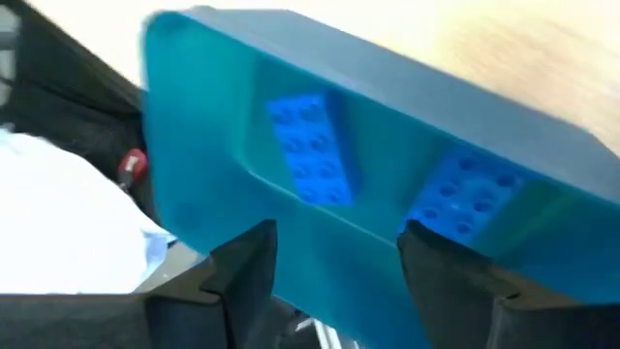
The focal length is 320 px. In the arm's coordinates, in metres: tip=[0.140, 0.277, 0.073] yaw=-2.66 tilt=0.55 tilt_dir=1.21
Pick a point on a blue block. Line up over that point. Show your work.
Blue block: at (304, 115)
Where the gripper would land: (393, 125)
Error right in the image ~ -0.041 m
Error up in the image ~ 0.007 m
Image right, in the arm's axes = (cos(yaw), sin(yaw)) = (cos(-2.66), sin(-2.66)) = (-0.886, -0.463)
Image up, in the arm's axes = (-sin(yaw), cos(yaw)) = (0.463, -0.886)
Move = error right * image right + error up * image up = -0.041 * (-0.886, -0.463) + 0.007 * (0.463, -0.886) = (0.040, 0.013) m
Goal = tip + move = (0.140, 0.277) + (0.040, 0.013) = (0.180, 0.290) m
Length of the move = sqrt(0.040**2 + 0.013**2) = 0.042 m
Lined up before moving (within 0.02 m)? 0.042 >= 0.02, so no
